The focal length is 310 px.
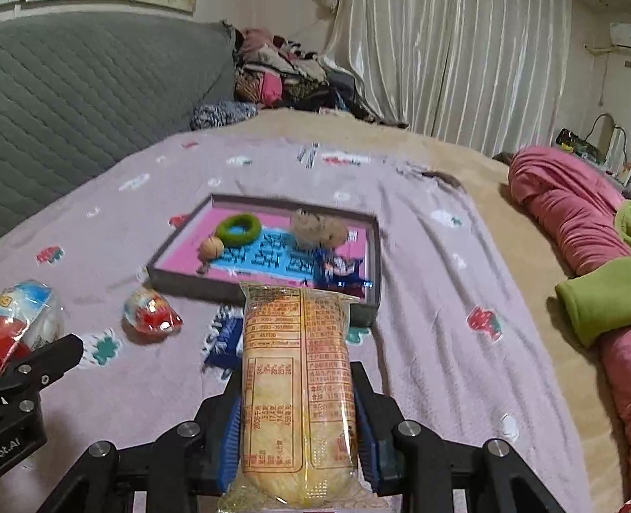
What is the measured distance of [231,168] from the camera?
0.701m

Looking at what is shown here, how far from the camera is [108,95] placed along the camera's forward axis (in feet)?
2.313

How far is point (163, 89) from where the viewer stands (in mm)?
971

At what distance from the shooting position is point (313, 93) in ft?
5.817

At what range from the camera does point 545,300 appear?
0.440m

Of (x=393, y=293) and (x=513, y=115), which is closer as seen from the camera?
(x=393, y=293)

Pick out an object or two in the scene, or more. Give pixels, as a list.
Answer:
- pink-and-green quilt (624, 264)

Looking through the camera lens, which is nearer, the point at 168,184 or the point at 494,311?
the point at 494,311

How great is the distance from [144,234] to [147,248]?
47 mm

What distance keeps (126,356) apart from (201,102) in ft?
4.464

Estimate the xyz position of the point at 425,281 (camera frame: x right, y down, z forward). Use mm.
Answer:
(162, 33, 425)

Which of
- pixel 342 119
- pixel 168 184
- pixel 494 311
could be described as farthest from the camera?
pixel 342 119

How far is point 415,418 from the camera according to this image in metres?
0.243

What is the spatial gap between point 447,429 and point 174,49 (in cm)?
149.4

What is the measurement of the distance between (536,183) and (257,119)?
121.4 cm

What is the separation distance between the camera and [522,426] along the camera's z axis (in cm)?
23.0

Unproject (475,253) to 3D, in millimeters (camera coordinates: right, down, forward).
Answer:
(298, -12, 511)

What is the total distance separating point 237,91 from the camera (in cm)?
160.6
